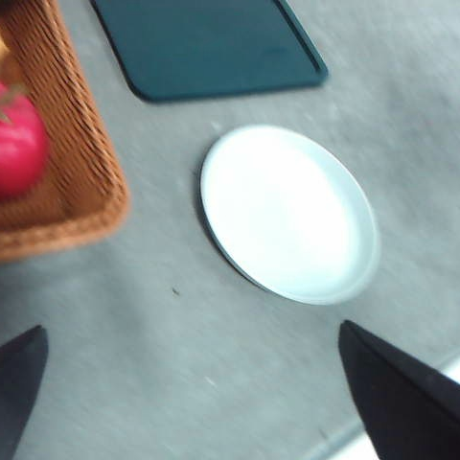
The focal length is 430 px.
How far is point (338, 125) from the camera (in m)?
0.527
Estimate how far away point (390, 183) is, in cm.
51.1
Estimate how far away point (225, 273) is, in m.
0.380
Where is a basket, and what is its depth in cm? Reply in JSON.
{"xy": [87, 205], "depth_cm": 31.9}
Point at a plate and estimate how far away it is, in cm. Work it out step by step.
Pixel: (288, 214)
Endpoints: (215, 142), (362, 290)
Size in the image = √((362 - 215)² + (290 - 142)²) = 209 px
Real size ≈ 19.8 cm
Depth = focal length · real size / size in the image = 430 · 19.8 / 209 = 40.7 cm
